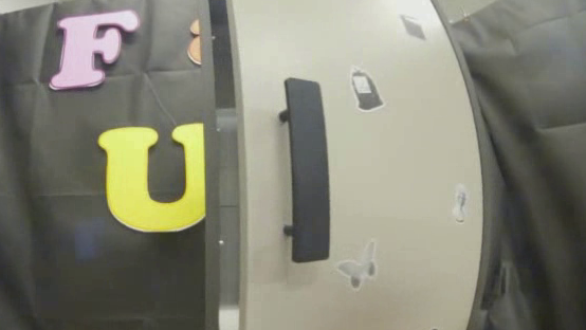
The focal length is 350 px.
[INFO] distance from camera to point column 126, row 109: 0.868 meters.
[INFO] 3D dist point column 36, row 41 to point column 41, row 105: 0.281 meters.
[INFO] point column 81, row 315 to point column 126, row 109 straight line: 0.696 meters.
